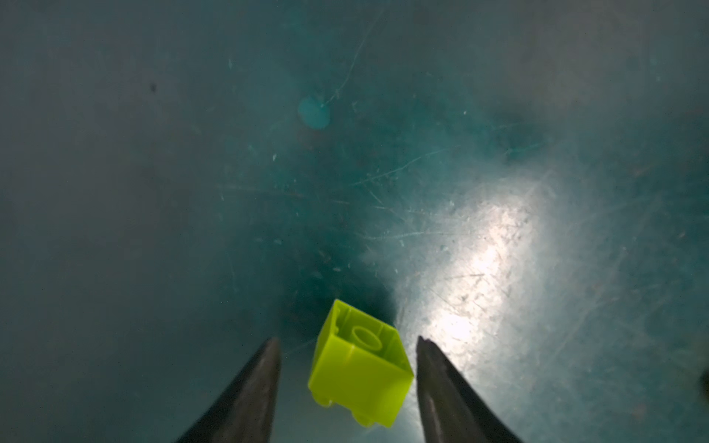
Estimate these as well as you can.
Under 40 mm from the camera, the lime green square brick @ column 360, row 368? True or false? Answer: false
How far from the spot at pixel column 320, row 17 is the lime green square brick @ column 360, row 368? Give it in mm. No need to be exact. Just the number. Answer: 125
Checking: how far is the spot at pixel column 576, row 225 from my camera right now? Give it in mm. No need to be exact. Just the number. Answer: 109
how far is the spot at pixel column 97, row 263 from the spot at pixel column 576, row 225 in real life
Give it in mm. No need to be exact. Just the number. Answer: 208
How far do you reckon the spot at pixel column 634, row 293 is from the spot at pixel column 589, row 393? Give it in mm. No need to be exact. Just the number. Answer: 47
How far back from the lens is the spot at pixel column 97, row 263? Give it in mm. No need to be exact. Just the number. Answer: 106
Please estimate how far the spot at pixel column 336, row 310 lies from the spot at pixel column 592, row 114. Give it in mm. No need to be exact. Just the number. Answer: 133
